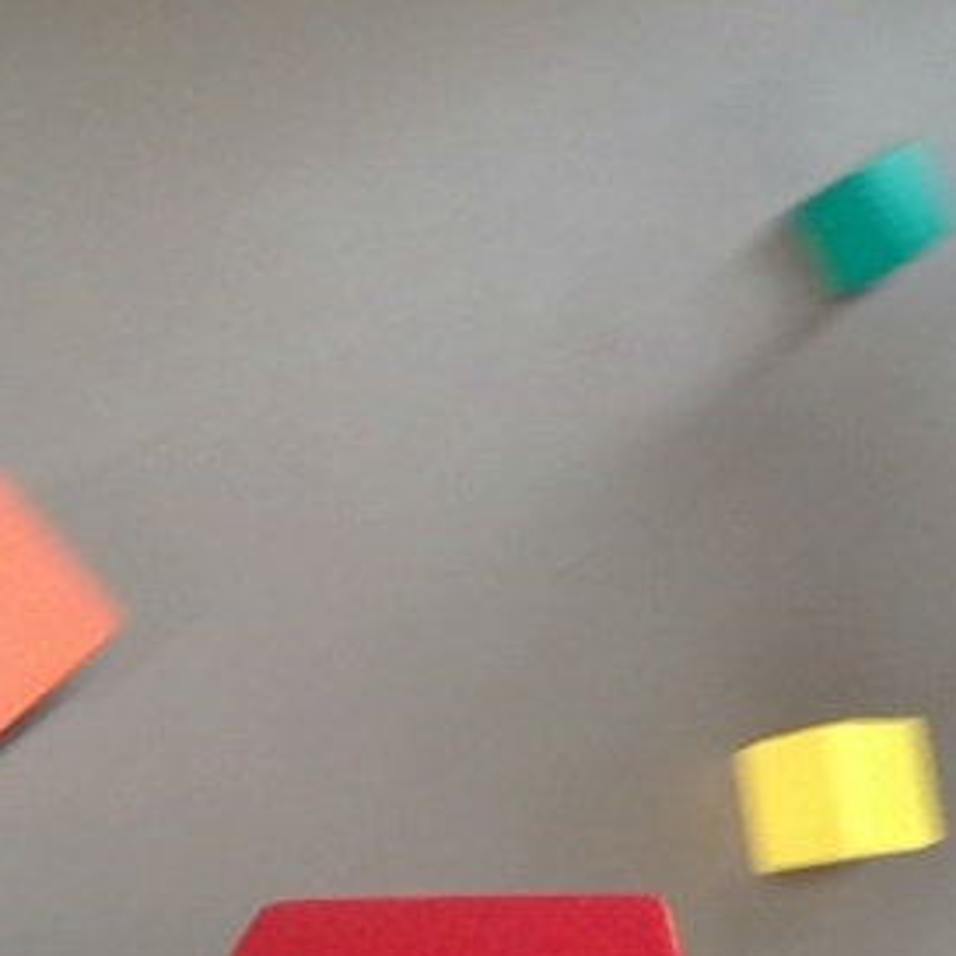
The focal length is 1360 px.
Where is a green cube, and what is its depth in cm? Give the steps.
Location: (884, 215)
Edge pixels: (814, 257), (940, 181)
Size in pixels = sqrt((940 - 814)**2 + (257 - 181)**2) = 147 px
True size ~ 7.0 cm
Depth = focal length * true size / size in pixels = 1360 * 7.0 / 147 = 64.8 cm
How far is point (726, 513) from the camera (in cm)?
57.5
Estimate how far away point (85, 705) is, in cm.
38.0
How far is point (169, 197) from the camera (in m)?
0.444
